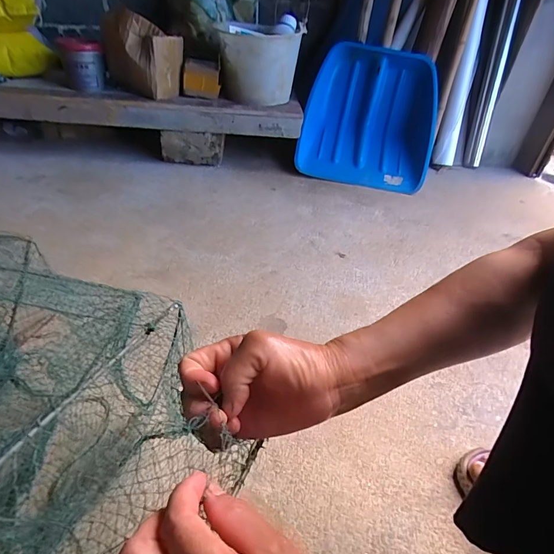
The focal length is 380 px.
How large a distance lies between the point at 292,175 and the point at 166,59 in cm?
45.7

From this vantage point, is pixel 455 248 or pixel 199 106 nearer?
pixel 455 248

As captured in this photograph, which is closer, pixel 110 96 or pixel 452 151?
pixel 110 96

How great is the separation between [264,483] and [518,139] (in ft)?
5.019

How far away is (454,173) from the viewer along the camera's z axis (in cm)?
134.3

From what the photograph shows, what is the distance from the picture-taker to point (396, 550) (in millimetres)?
415

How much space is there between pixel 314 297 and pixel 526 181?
43.91 inches

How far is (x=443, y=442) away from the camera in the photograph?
525mm

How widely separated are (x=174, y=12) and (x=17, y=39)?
44.5cm

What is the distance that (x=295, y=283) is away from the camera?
0.766 meters

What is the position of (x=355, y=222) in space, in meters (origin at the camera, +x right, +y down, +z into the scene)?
(0.206, -0.144, 0.999)

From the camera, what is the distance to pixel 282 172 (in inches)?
46.84

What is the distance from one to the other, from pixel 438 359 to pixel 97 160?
1096 mm

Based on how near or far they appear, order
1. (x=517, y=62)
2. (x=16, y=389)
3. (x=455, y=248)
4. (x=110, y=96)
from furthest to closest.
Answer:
1. (x=517, y=62)
2. (x=110, y=96)
3. (x=455, y=248)
4. (x=16, y=389)

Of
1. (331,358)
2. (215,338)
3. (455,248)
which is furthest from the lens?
(455,248)

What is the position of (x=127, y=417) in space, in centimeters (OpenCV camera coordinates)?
(-18.7, 17.5, 47.1)

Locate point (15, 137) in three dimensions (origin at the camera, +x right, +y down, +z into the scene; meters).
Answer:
(-0.801, -0.427, 1.168)

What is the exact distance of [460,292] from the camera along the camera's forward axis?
1.008 ft

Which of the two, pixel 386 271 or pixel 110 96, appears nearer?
pixel 386 271

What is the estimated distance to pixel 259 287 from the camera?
753mm

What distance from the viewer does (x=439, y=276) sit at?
2.796 feet

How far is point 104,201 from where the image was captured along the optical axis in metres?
0.938

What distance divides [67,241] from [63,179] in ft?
1.018
